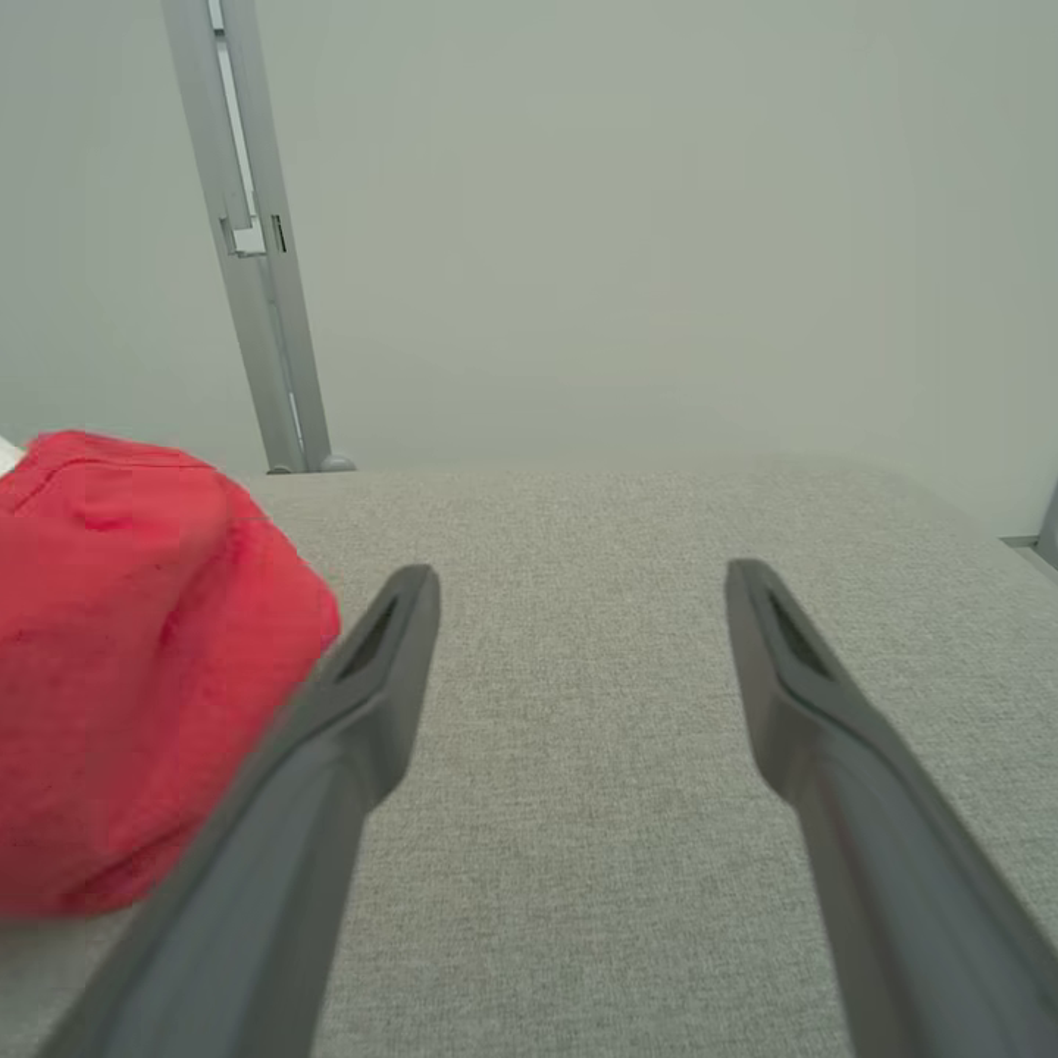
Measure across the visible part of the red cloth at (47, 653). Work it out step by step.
True size ~ 15.9 cm
Edge pixels: (31, 448), (68, 914)
Apparent size = sqrt((68 - 31)**2 + (914 - 448)**2) = 467 px
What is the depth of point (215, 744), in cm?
23.5
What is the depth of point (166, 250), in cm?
71.6
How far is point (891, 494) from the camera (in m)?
0.478
